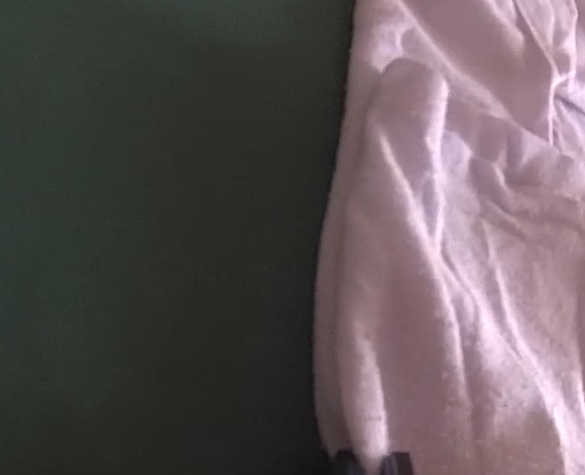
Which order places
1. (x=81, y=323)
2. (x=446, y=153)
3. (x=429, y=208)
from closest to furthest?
(x=81, y=323) → (x=429, y=208) → (x=446, y=153)

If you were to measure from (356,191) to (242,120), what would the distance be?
0.046 m

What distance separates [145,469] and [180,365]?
0.027 metres

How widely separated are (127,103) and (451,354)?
0.111m

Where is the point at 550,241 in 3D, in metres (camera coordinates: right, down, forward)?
(0.086, 0.000, 0.213)

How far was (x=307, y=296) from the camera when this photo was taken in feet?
0.603

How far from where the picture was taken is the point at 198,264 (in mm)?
172

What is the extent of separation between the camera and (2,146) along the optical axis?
157 mm

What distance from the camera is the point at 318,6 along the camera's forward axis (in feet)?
0.827

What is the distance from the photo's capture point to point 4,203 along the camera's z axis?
0.151m

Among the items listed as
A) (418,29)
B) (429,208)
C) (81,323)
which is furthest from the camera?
(418,29)

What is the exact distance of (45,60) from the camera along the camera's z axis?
0.175m

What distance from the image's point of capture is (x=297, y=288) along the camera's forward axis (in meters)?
0.184

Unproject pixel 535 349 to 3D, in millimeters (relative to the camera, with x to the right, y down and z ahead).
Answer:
(71, 33, 188)

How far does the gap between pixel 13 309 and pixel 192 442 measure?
51 millimetres

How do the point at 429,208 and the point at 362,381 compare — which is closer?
the point at 362,381

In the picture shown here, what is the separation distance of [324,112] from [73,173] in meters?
0.093

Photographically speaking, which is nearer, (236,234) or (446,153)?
(236,234)

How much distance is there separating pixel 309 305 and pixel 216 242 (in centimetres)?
3.0

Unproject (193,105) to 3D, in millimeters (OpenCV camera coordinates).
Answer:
(-30, -39, 196)

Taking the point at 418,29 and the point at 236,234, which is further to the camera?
the point at 418,29

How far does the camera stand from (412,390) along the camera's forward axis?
5.94 inches

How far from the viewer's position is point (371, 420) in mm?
142
